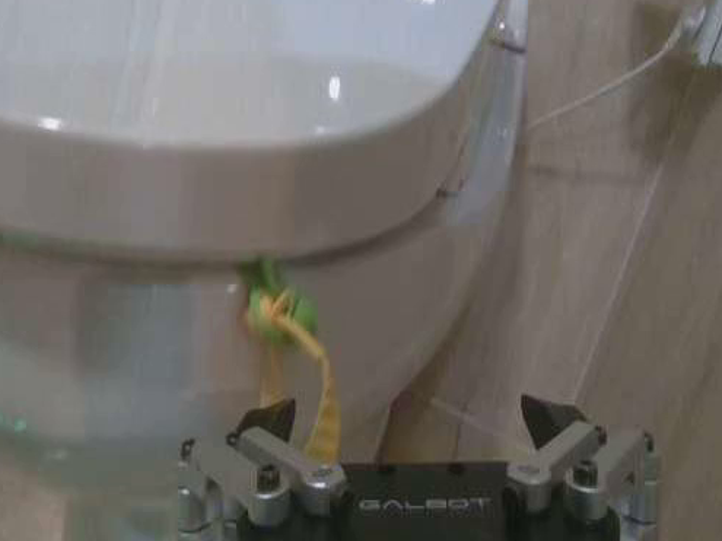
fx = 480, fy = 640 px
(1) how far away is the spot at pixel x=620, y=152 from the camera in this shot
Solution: The camera is 0.632 metres from the spot at pixel x=620, y=152.
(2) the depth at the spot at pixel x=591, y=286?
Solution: Its depth is about 0.664 metres.
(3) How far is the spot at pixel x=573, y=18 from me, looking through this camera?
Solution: Looks like 0.664 metres.
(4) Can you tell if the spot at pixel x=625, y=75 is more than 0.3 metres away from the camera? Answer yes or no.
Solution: Yes
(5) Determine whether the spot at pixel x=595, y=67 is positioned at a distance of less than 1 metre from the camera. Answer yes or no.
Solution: Yes
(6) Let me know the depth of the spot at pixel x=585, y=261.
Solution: Roughly 0.663 metres from the viewpoint.
